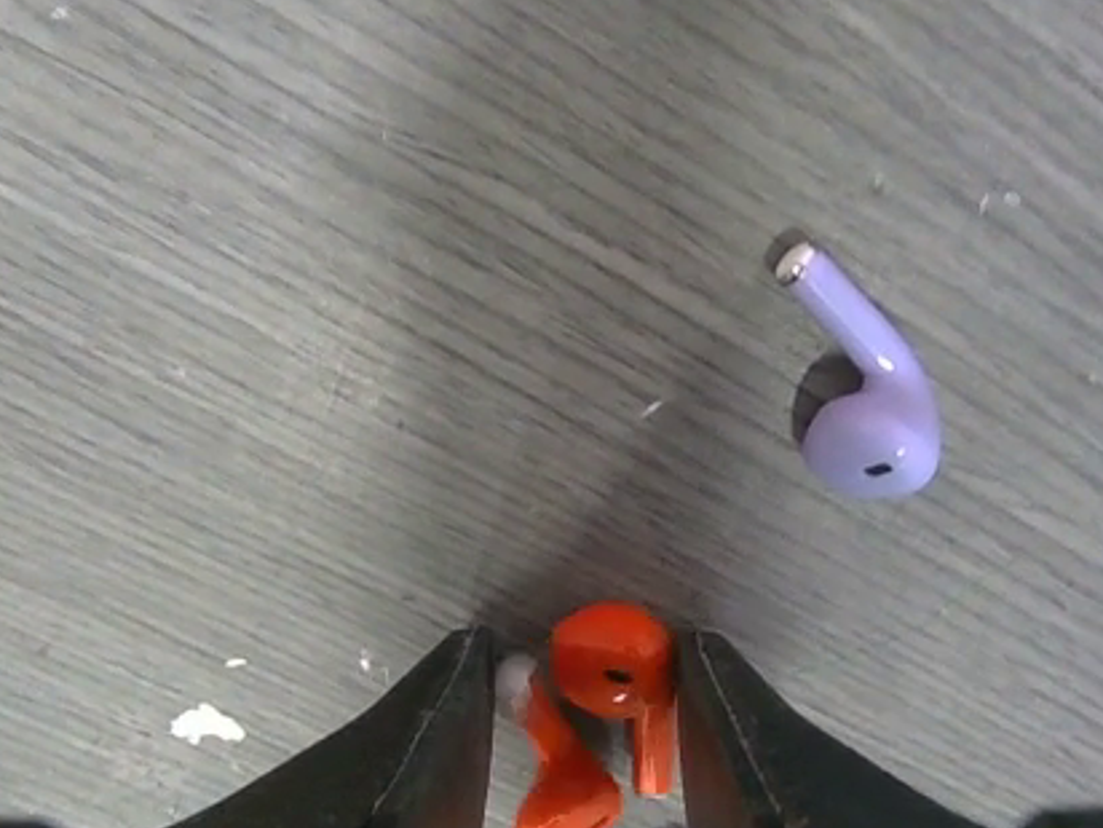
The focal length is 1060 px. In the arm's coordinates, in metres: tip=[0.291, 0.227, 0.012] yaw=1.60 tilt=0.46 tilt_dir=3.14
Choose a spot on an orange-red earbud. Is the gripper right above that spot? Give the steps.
Orange-red earbud: pixel (609, 647)
Where the gripper would land: (583, 652)
Gap right in the image: about 0.003 m
Gap up in the image: about 0.004 m
Image right, in the arm's axes = (cos(yaw), sin(yaw)) = (cos(1.60), sin(1.60)) = (-0.029, 1.000)
Image up, in the arm's axes = (-sin(yaw), cos(yaw)) = (-1.000, -0.029)
Move = gap right * image right + gap up * image up = 0.003 * (-0.029, 1.000) + 0.004 * (-1.000, -0.029) = (-0.004, 0.003) m
Target = tip + move = (0.291, 0.227) + (-0.004, 0.003) = (0.287, 0.230) m
Distance to move = sqrt((-0.004)^2 + 0.003^2) = 0.005 m
Lined up (within 0.02 m)? 0.005 < 0.02, so yes
